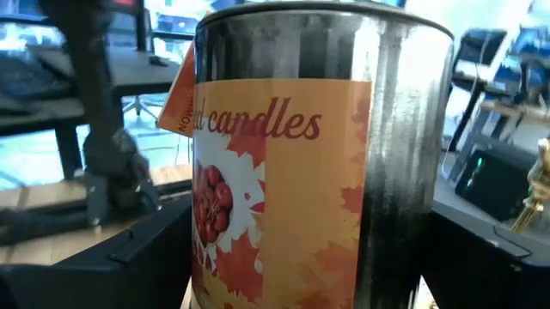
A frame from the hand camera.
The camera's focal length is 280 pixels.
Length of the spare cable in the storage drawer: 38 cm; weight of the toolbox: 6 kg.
Input: Checking: how far is the surface at (508,125) from my camera right now? [inches] Use a full sentence.
Output: The surface at (508,125) has a depth from the camera of 102.5in.
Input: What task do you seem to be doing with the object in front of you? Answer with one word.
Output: Grasping
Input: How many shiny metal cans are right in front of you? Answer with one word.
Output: One
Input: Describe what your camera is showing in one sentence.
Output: A shiny silver container with an orange, autumn-leaf label that includes the word "candles" is held up close between dark gripper fingers, with a blurry room of desks and chairs behind it.
Input: Please tell me the depth of the orange label at (284,197) as seen from the camera. [inches] Use a full sentence.
Output: The orange label at (284,197) lies at roughly 2.3in from the camera.
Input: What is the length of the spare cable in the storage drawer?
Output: 38 cm
